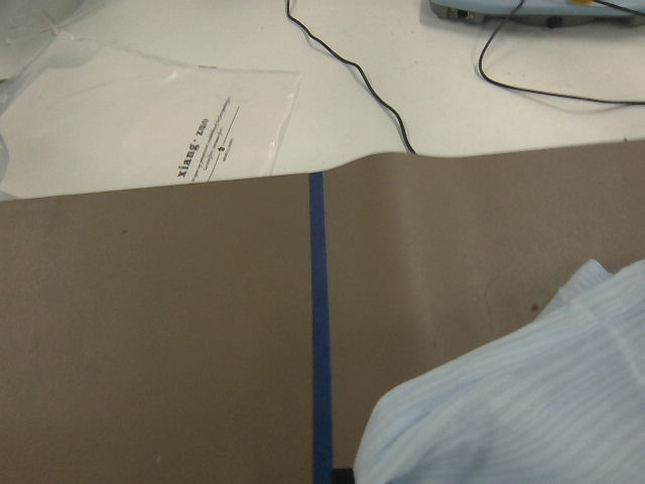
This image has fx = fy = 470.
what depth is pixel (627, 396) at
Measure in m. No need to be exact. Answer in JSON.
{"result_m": 0.23}

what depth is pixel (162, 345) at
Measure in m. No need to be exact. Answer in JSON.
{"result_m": 0.27}

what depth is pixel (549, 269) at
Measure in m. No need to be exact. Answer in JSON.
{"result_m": 0.27}

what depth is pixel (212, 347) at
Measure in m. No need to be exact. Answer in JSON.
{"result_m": 0.27}

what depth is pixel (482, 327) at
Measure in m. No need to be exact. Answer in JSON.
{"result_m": 0.26}

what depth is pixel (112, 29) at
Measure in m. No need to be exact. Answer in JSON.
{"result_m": 0.67}

